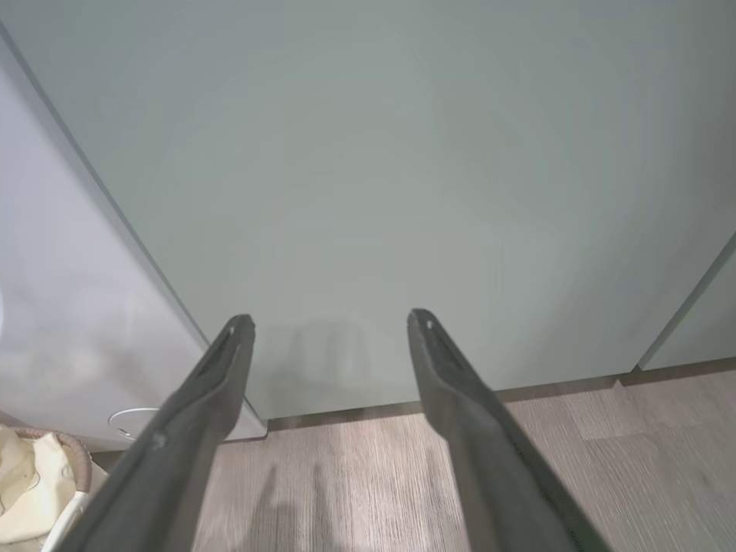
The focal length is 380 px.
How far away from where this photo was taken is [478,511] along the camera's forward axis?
0.066 m

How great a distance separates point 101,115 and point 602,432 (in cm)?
57.8

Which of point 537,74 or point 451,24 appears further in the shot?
point 537,74

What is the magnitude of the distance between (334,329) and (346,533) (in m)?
0.256

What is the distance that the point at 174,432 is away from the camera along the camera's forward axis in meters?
0.064

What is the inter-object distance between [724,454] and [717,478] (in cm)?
3.5

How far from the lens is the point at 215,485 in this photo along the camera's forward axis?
44.3 cm

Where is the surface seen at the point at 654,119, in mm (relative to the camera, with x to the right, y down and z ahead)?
(155, -85, 211)

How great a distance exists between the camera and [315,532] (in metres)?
0.403

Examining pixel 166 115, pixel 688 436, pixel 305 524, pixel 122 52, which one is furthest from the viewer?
pixel 688 436

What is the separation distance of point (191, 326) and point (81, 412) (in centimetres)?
20.2

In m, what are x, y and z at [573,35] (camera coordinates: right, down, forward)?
(0.093, -0.109, 0.174)

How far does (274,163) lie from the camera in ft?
0.642

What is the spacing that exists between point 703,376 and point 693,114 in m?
0.456

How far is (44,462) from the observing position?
1.120ft

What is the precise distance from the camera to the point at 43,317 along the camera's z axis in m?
0.254

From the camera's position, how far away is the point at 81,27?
139 mm

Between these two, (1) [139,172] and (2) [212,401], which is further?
(1) [139,172]

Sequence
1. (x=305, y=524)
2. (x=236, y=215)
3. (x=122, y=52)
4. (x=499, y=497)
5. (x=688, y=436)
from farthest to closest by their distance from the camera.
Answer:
(x=688, y=436), (x=305, y=524), (x=236, y=215), (x=122, y=52), (x=499, y=497)

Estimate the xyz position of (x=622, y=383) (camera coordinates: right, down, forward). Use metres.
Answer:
(0.334, 0.142, 0.514)

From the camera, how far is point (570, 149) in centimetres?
21.7

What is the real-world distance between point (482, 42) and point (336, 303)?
0.608 ft

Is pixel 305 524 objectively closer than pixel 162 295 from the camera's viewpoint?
No
